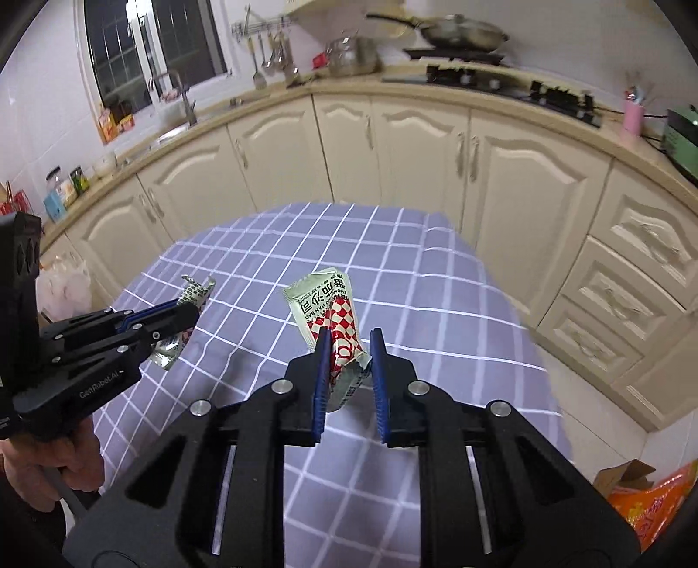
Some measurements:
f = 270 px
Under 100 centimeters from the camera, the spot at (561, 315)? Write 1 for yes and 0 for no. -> 1
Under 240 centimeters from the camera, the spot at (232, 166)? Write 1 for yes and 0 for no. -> 1
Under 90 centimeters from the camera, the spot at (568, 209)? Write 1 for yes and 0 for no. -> 1
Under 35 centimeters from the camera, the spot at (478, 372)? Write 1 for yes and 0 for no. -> 1
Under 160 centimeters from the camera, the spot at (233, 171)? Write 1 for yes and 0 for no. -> 1
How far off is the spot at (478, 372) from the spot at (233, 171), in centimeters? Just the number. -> 120.4
